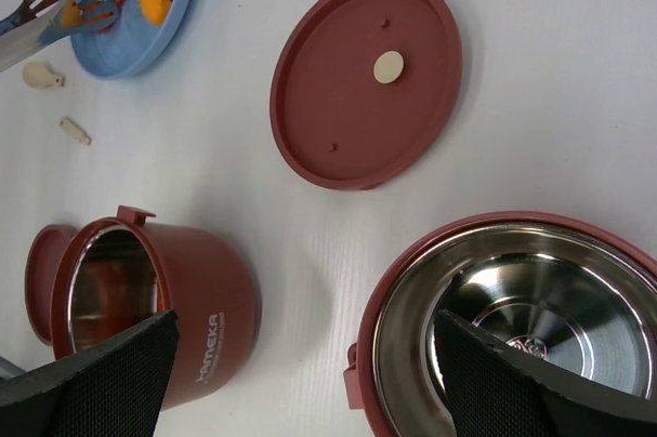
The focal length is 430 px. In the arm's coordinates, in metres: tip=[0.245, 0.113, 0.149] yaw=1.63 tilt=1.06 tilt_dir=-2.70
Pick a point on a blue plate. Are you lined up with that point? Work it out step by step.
Blue plate: at (117, 52)
Where the gripper would land if lowered vertically: (395, 308)
Error right in the picture ~ -0.331 m
Error up in the picture ~ 0.262 m
Picture right, in the arm's axes = (cos(yaw), sin(yaw)) = (cos(1.63), sin(1.63)) = (-0.059, 0.998)
Picture up, in the arm's axes = (-sin(yaw), cos(yaw)) = (-0.998, -0.059)
Move = error right * picture right + error up * picture up = -0.331 * (-0.059, 0.998) + 0.262 * (-0.998, -0.059) = (-0.242, -0.346) m
Goal = tip + move = (0.245, 0.113) + (-0.242, -0.346) = (0.003, -0.233) m
Length of the move = sqrt((-0.242)**2 + (-0.346)**2) = 0.422 m
Lined up (within 0.02 m)? 0.422 >= 0.02, so no
